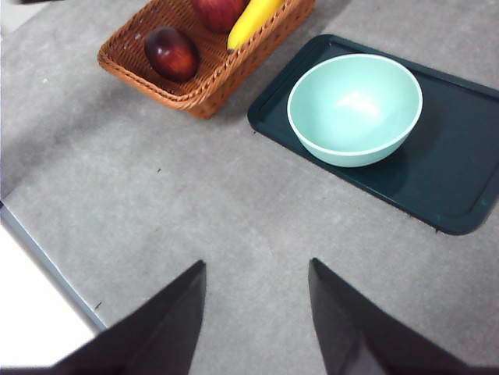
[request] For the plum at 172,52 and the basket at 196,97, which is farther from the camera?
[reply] plum
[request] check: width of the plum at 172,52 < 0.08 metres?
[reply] yes
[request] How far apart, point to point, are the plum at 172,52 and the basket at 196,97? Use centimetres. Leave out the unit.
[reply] 9.7
